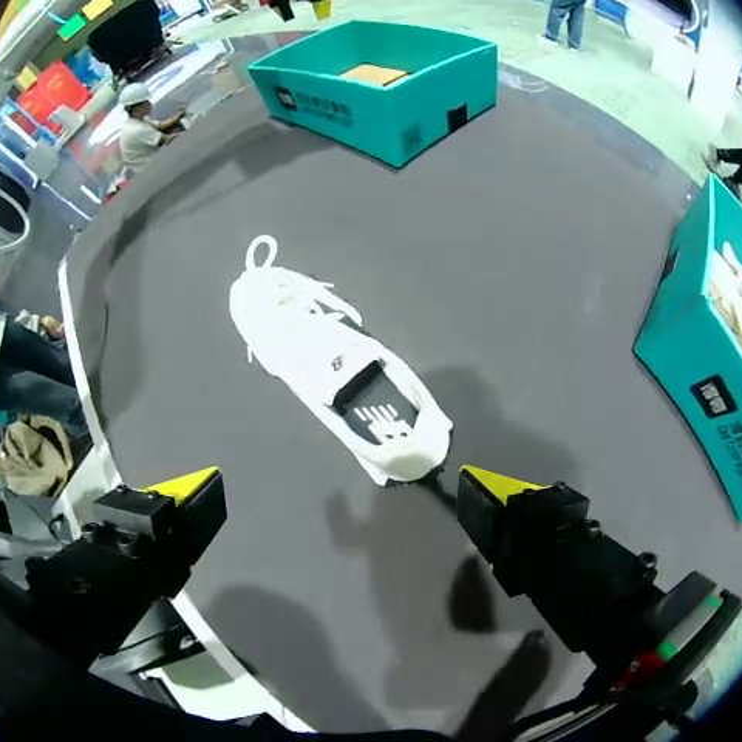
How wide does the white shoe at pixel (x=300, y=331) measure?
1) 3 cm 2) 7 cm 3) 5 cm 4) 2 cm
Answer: 2)
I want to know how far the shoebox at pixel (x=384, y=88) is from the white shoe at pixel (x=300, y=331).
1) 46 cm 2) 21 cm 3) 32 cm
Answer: 3)
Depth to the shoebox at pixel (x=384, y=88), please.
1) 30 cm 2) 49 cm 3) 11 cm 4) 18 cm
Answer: 1)
